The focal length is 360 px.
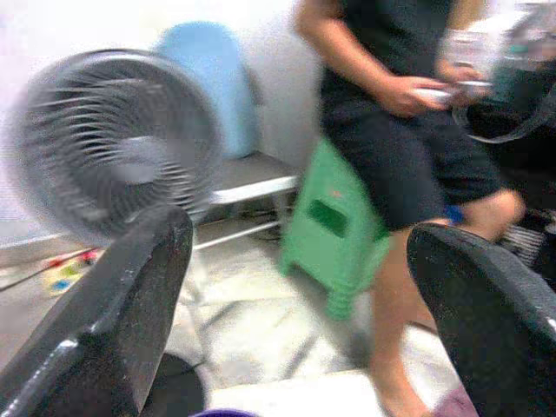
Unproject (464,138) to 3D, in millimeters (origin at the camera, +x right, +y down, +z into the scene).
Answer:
(479, -180, 901)

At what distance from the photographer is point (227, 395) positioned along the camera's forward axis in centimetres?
88.2

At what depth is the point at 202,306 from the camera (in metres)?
1.124

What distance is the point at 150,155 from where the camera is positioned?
507 millimetres

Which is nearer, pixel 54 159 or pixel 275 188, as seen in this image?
pixel 54 159

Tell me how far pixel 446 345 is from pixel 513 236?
1.283m

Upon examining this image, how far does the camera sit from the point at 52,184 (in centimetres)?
45.4

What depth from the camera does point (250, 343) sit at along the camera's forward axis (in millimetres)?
1023

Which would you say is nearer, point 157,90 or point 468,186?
point 157,90

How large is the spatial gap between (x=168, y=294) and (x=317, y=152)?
1055 mm

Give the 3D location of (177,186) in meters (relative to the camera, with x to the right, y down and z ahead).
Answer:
(-0.158, -0.034, 0.549)

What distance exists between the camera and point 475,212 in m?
0.907

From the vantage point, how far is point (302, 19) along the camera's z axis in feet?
2.874

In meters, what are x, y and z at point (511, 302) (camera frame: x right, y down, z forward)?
(0.042, 0.017, 0.062)

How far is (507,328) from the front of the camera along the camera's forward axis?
6.3 cm

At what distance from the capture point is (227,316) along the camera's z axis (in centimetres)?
110.0

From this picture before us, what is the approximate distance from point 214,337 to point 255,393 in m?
0.207

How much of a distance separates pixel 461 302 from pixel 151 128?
49.8 centimetres

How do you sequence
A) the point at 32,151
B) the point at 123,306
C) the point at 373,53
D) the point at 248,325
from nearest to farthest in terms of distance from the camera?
1. the point at 123,306
2. the point at 32,151
3. the point at 373,53
4. the point at 248,325

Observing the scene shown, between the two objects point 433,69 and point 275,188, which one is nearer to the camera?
point 433,69

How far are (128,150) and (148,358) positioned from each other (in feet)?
1.531

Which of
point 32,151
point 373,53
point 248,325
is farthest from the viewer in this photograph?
point 248,325

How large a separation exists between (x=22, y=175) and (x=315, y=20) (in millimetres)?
725
